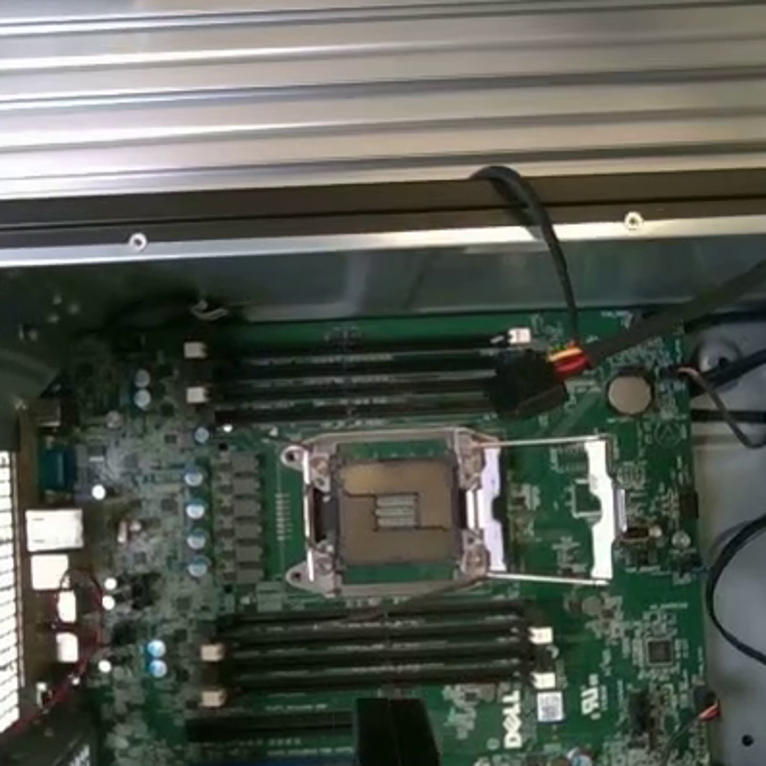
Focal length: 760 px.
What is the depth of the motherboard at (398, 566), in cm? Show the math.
True span: about 28.7 cm
Opposite edges: (82, 574), (699, 560)
Span in the image = sqrt((699 - 82)^2 + (574 - 560)^2) = 617 px
Distance = focal length * true span / span in the image = 760 * 28.7 / 617 = 35.4 cm
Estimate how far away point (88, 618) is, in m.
0.349
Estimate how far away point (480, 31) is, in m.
0.391
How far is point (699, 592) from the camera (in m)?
0.355
